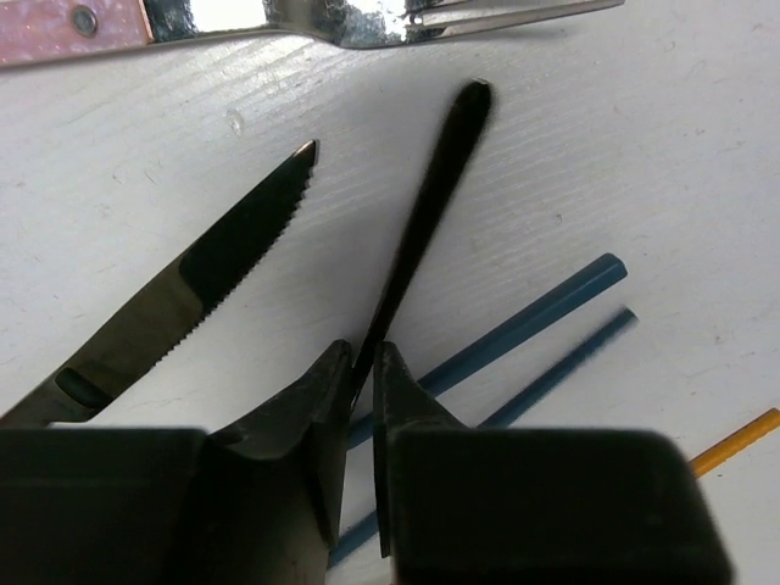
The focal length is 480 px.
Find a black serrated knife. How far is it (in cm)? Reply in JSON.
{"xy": [177, 299], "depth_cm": 14.1}
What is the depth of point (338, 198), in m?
0.130
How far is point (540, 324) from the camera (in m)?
0.147
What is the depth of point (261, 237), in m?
0.133
